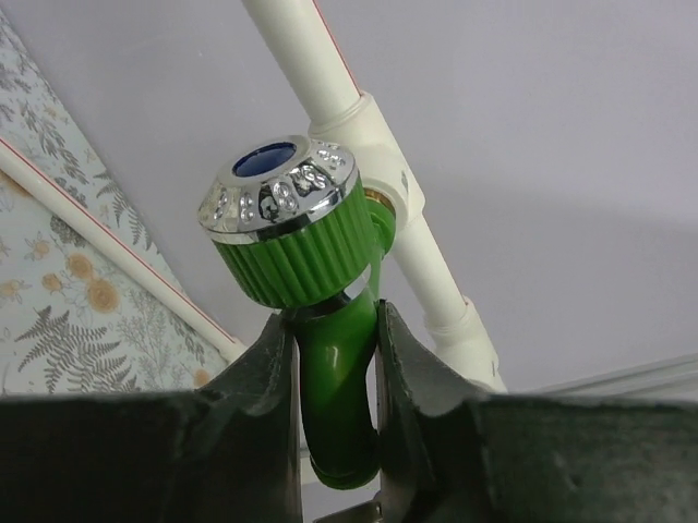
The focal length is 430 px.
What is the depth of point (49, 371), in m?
0.405
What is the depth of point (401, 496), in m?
0.078
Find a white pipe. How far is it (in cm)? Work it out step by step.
Location: (291, 26)
Endpoints: (278, 64), (330, 34)
Size in the image = √((330 - 278)² + (64 - 34)²) = 60 px
True size ≈ 2.3 cm
Depth = focal length · true size / size in the image = 430 · 2.3 / 60 = 16.5 cm
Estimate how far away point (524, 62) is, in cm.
43.2
